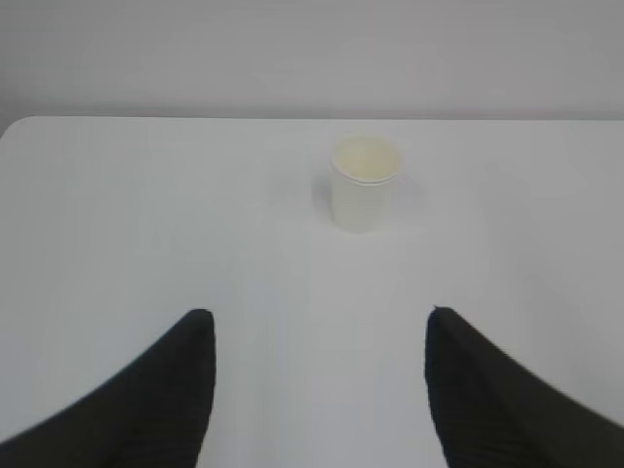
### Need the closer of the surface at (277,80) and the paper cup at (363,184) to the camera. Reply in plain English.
The closer one is the paper cup at (363,184).

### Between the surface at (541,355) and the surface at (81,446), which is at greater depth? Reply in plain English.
The surface at (541,355) is further.

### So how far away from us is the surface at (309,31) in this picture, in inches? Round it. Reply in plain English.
I'd estimate 23 inches.

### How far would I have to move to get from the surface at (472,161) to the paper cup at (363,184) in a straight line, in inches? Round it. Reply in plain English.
Estimated: 9 inches.

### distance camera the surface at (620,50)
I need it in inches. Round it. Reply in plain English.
I'd estimate 24 inches.

